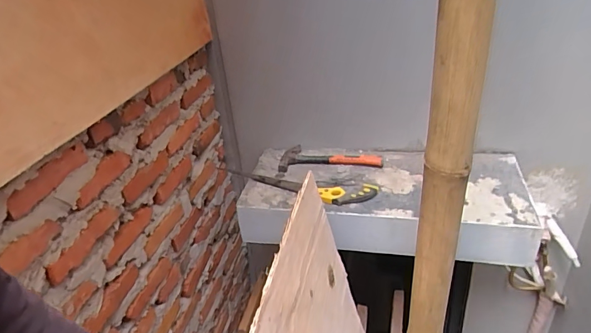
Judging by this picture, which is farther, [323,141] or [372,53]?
[323,141]

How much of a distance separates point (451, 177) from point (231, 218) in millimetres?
1018

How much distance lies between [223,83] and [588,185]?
3.870 feet

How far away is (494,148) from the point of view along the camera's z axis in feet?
4.116

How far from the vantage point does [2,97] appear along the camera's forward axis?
23.54 inches

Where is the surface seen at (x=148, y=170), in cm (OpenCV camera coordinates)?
(-35.3, 0.9, 99.9)

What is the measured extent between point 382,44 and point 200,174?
27.15 inches

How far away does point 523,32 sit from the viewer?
3.095 ft

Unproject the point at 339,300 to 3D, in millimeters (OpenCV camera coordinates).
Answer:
(96, 293, 911)

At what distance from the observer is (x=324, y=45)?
3.122 ft

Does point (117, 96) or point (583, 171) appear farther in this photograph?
point (583, 171)

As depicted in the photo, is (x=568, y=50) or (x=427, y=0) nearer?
(x=427, y=0)

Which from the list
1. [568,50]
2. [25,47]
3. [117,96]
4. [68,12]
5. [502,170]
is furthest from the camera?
[502,170]

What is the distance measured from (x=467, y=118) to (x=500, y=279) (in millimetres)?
1171

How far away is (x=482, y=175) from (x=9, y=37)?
1116 millimetres

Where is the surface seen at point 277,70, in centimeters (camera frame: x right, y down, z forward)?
(-5.2, -28.4, 123.3)

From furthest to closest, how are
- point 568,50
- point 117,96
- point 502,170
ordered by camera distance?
point 502,170
point 568,50
point 117,96

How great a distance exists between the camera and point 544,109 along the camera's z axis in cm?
114.5

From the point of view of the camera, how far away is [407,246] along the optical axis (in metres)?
1.079

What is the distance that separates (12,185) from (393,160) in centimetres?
99.4

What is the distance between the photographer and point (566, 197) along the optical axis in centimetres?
128.3

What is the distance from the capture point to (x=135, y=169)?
952mm

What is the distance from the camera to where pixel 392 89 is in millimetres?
1059
